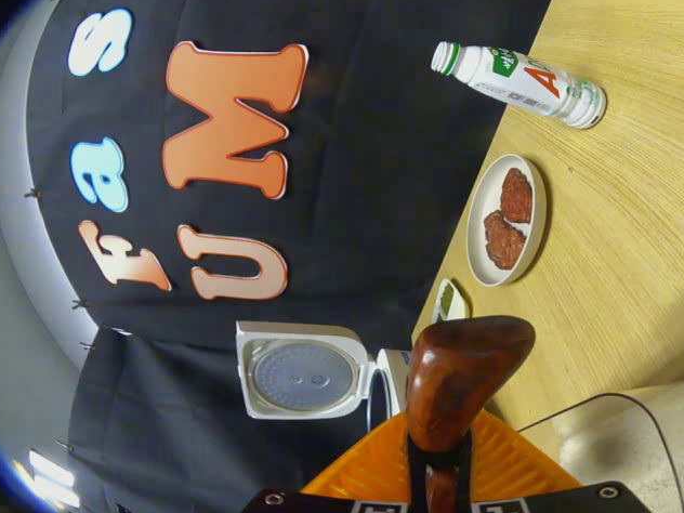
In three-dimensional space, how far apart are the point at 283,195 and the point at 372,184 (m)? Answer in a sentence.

That's roughly 0.201 metres.

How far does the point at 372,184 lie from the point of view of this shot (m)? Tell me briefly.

0.725 metres, roughly.

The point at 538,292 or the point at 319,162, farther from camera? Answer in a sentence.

The point at 319,162 sits farther back.

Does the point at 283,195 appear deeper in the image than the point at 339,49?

Yes.

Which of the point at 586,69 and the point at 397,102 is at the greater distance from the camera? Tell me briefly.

The point at 397,102, by depth.

